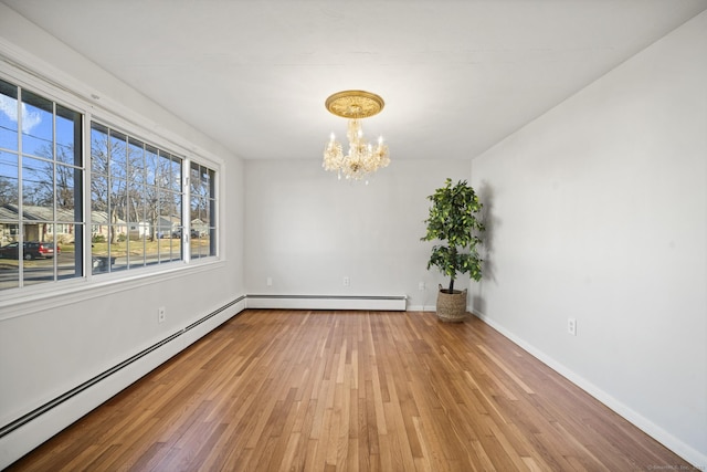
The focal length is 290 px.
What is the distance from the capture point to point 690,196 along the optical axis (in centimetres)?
158

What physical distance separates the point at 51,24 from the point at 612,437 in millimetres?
4039

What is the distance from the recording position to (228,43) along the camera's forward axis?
1784 millimetres

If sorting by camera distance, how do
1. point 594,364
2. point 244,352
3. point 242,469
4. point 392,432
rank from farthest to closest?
point 244,352, point 594,364, point 392,432, point 242,469

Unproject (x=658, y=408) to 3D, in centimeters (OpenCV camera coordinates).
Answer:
(181, 102, 172)

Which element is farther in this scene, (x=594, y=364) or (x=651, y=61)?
(x=594, y=364)

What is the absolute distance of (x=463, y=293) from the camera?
404 centimetres

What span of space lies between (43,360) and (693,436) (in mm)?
3593

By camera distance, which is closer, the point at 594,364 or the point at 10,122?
the point at 10,122

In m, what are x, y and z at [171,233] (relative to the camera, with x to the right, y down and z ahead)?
(-1.92, -0.02, 3.08)

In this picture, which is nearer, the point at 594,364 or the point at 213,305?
the point at 594,364

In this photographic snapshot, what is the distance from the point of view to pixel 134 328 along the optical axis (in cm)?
236

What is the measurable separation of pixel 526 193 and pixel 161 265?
3849 millimetres

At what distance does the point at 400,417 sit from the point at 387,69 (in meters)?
2.36

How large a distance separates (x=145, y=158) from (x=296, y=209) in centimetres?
226

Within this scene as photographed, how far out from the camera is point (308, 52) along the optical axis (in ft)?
6.11

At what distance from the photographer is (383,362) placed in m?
2.74

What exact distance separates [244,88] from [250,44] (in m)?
0.60

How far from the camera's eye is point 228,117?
2953 mm

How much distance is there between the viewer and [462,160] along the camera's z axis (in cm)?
457

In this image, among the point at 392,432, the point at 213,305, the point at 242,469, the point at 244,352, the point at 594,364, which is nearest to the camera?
the point at 242,469

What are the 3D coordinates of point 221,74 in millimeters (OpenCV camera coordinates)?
(-969, -1184, 2135)

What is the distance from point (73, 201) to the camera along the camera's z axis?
1.97m
